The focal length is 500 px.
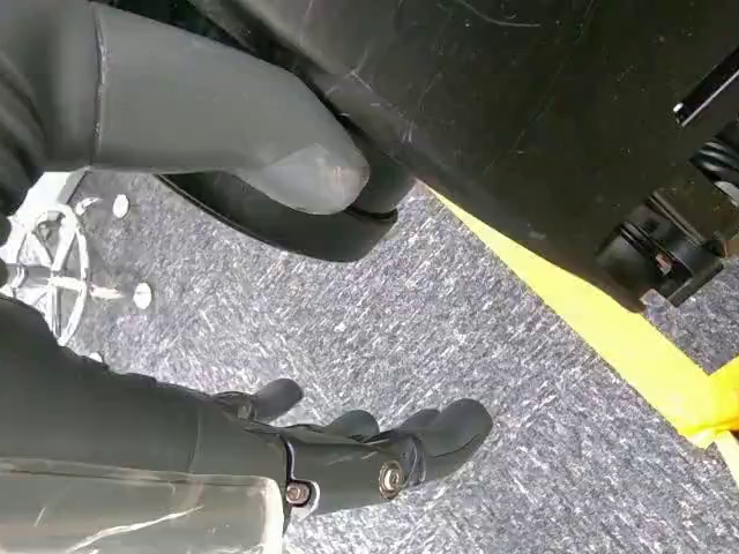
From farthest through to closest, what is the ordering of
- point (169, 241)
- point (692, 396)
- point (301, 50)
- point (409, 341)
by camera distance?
point (169, 241)
point (409, 341)
point (692, 396)
point (301, 50)

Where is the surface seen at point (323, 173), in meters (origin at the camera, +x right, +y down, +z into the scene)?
(-0.011, -0.025, 0.122)

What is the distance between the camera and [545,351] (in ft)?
1.010

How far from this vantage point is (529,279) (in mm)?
319

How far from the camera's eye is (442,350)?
357 millimetres

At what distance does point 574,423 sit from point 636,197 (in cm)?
18.8

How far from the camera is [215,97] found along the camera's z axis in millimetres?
99

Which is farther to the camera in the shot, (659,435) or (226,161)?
(659,435)

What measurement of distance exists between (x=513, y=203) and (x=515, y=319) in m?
0.200

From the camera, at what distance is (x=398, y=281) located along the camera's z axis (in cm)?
39.0

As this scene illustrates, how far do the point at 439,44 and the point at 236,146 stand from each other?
50 mm

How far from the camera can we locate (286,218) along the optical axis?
0.439 feet

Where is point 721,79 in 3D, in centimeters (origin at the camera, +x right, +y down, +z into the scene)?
(8.7, -4.9, 12.6)

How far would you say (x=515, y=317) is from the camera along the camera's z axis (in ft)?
1.057

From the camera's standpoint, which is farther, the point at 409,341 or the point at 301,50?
the point at 409,341

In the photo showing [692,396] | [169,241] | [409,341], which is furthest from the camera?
[169,241]

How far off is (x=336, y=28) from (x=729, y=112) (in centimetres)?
10.5

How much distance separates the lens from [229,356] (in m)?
0.534

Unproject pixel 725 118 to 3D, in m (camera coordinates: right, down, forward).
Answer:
(0.093, -0.042, 0.133)

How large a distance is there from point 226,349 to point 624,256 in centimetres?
44.6

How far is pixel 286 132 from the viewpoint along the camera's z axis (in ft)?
0.372

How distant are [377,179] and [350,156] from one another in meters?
0.015

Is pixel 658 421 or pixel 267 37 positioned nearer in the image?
pixel 267 37
